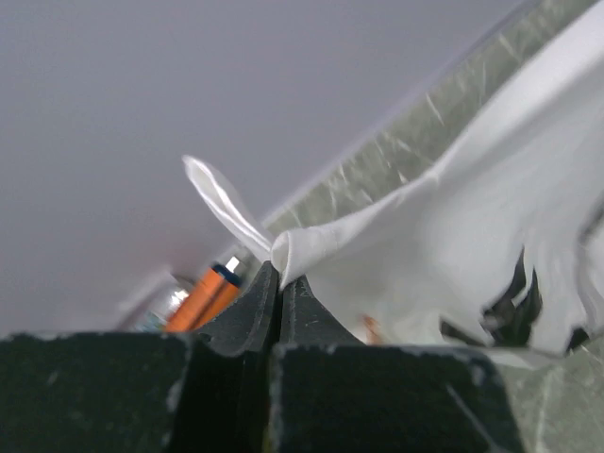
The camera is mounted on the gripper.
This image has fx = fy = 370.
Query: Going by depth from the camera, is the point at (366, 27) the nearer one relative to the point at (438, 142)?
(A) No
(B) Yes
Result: B
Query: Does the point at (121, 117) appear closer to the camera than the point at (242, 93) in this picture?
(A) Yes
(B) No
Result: A
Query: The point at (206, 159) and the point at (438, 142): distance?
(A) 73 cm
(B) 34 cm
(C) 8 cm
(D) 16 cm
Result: B
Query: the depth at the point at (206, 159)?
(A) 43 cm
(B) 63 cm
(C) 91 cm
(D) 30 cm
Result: A
